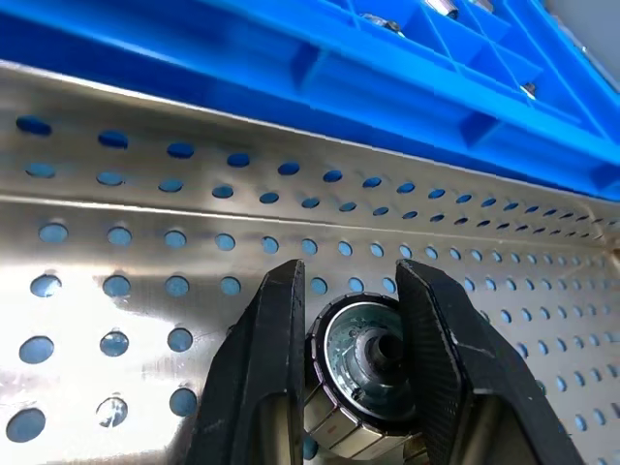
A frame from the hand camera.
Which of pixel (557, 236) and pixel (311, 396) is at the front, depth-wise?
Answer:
pixel (311, 396)
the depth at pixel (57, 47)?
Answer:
0.076 m
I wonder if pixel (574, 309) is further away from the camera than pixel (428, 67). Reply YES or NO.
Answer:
YES
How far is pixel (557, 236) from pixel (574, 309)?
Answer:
0.039 m
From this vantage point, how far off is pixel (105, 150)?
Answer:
0.087 m
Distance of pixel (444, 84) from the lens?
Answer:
0.108 m
